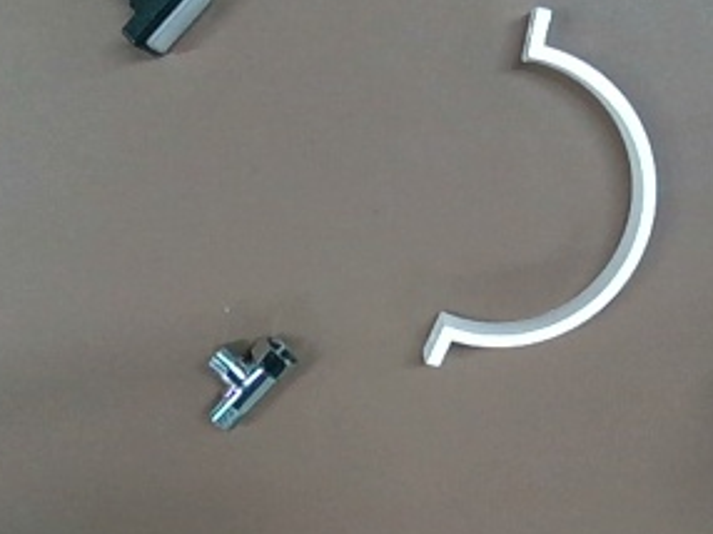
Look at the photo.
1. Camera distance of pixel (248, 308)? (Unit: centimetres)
Around 54.4cm
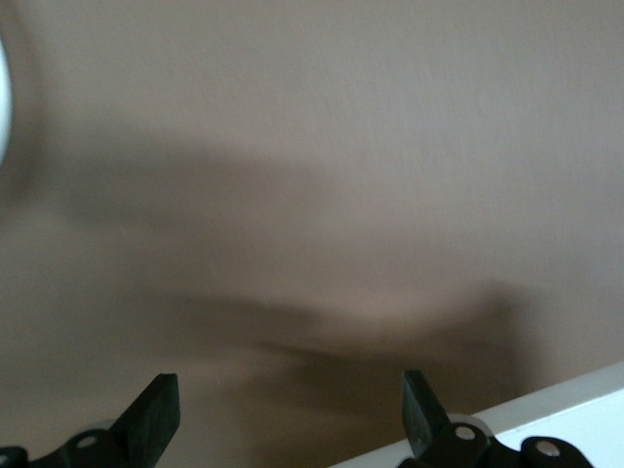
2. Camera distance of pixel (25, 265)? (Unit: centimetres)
Around 17.7cm
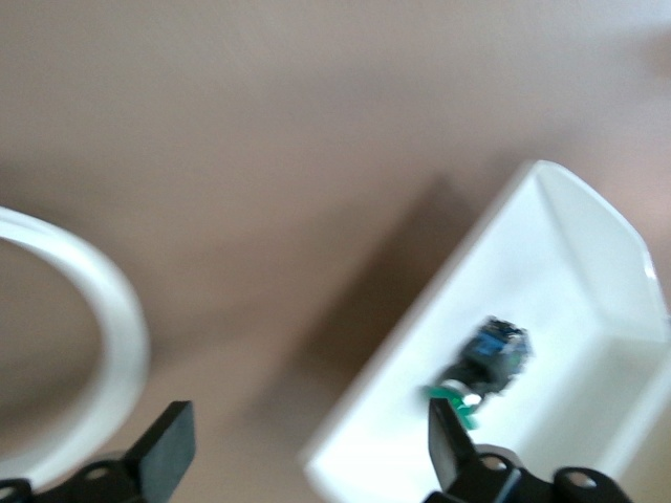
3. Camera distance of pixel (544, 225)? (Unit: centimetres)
Around 36.1cm
